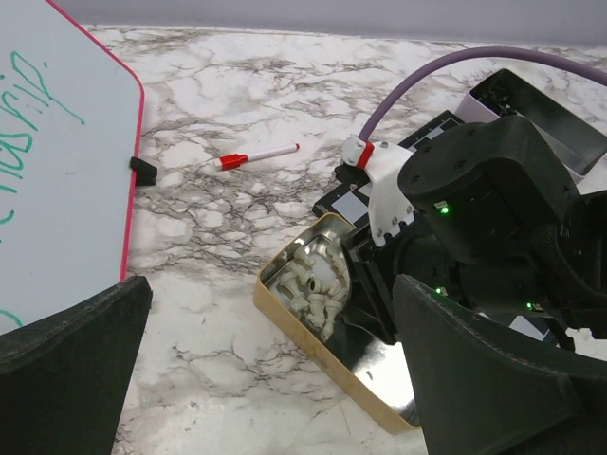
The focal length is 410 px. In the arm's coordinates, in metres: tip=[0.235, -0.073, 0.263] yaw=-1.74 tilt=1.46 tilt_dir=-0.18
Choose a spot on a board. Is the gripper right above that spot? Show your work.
Board: at (13, 100)
Spot straight below the gripper: (237, 412)
Gap right in the image ≈ -0.206 m
Gap up in the image ≈ 0.211 m
Image right, in the arm's axes = (cos(yaw), sin(yaw)) = (cos(-1.74), sin(-1.74)) = (-0.168, -0.986)
Image up, in the arm's axes = (-sin(yaw), cos(yaw)) = (0.986, -0.168)
Move = gap right × image right + gap up × image up = -0.206 × (-0.168, -0.986) + 0.211 × (0.986, -0.168) = (0.243, 0.168) m
Goal = tip + move = (0.235, -0.073) + (0.243, 0.168) = (0.478, 0.095) m
Length of the move = √(0.243² + 0.168²) = 0.295 m
Lined up (within 0.02 m)? 0.295 ≥ 0.02, so no
